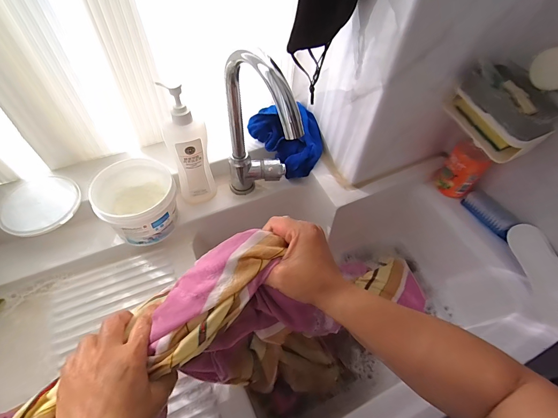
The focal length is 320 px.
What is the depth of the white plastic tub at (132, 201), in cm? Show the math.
Endpoints: (88, 197), (176, 197)
Real span ≈ 15.1 cm
Span in the image = 176 − 88 = 88 px
Distance from the camera = focal length × real span / span in the image = 320 × 15.1 / 88 = 54.9 cm
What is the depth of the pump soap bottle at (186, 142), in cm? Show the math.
Endpoints: (176, 86), (197, 203)
Real span ≈ 19.8 cm
Span in the image = √((197 − 176)² + (203 − 86)²) = 119 px
Distance from the camera = focal length × real span / span in the image = 320 × 19.8 / 119 = 53.2 cm
